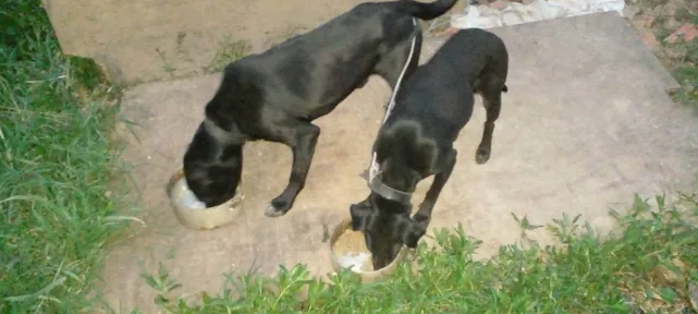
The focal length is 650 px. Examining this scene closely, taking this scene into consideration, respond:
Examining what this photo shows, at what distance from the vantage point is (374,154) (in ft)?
10.2

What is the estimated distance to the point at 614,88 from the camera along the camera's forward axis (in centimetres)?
410

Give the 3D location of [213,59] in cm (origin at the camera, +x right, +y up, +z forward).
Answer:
(-92, 66, 440)

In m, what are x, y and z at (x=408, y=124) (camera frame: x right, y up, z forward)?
(0.28, 0.15, 2.98)

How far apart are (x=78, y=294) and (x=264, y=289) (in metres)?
0.89

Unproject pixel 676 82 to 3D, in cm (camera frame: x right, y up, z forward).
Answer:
(211, 48, 415)

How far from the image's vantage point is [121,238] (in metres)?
3.37

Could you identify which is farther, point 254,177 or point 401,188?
point 254,177

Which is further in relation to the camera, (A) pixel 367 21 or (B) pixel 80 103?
(B) pixel 80 103

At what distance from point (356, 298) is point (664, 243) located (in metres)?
1.57

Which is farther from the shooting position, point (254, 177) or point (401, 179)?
point (254, 177)

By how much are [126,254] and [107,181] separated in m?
0.54

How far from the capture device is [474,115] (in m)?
3.99

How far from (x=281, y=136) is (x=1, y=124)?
173 cm

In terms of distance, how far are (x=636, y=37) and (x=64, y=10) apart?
3.76 m

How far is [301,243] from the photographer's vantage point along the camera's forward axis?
3.33 meters

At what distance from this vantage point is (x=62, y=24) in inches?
157

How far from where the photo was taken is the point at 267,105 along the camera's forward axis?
10.4ft

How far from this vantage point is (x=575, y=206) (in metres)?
3.45

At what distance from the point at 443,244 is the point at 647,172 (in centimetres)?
130

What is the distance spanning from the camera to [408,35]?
11.4 feet
